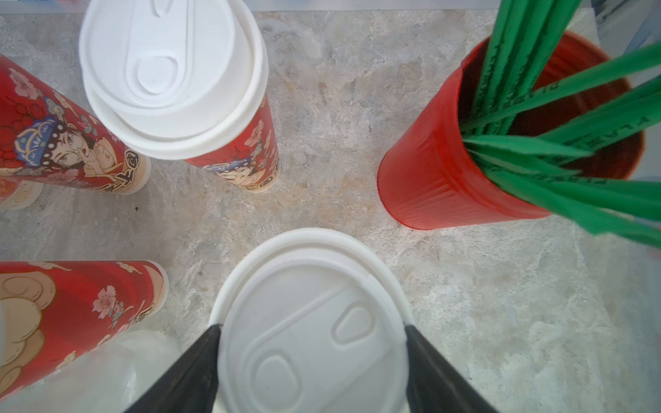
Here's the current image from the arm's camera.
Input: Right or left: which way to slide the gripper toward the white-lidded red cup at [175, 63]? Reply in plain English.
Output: I'd say left.
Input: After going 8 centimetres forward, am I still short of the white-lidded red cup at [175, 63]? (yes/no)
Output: no
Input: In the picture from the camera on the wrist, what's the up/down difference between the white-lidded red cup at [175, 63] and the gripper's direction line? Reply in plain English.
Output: About 9 centimetres up.
